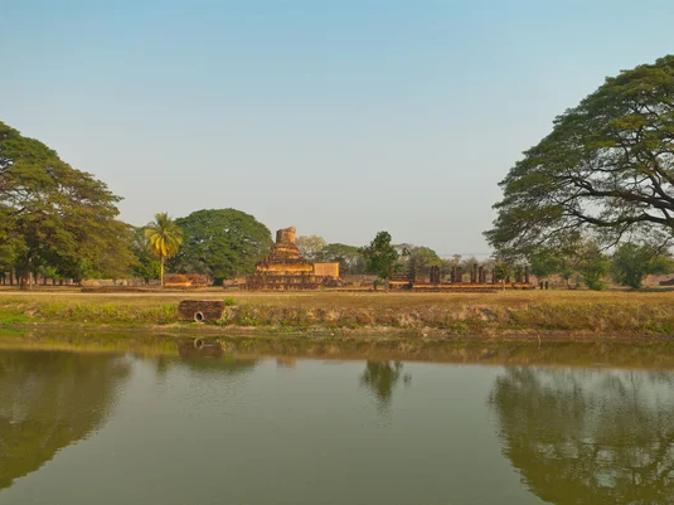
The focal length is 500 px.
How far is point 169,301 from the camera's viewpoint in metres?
24.7

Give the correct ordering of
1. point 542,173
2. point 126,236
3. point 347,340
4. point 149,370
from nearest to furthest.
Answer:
point 149,370 < point 347,340 < point 542,173 < point 126,236

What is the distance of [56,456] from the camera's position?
746cm

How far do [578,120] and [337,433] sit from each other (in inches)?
894

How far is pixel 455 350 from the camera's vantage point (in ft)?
60.0

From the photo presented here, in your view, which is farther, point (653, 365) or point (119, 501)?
point (653, 365)

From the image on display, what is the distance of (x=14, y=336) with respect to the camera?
20252 mm

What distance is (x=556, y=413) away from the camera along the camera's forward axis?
1014cm

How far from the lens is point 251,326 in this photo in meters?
22.1

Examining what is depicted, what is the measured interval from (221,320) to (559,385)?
1452 centimetres

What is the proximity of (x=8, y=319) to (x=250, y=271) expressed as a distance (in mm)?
36989

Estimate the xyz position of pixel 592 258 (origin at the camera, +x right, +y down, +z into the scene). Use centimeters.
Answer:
(1268, 32, 2514)

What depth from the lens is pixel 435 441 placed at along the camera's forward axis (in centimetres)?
843

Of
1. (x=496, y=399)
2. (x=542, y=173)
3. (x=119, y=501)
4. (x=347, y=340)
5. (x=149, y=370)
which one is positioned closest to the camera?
(x=119, y=501)

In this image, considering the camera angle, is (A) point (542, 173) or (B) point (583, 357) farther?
(A) point (542, 173)

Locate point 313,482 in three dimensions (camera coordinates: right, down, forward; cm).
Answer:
(-33, 311, 672)

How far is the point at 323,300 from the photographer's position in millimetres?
24459

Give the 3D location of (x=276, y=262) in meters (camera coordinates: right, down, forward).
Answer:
(-5.22, 0.87, 42.64)

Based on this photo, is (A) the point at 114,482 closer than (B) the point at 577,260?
Yes

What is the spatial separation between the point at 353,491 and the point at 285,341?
1360cm

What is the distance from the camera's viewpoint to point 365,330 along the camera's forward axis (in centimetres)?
2149

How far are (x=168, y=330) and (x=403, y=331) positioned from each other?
34.2 ft

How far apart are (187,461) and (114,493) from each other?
120 cm
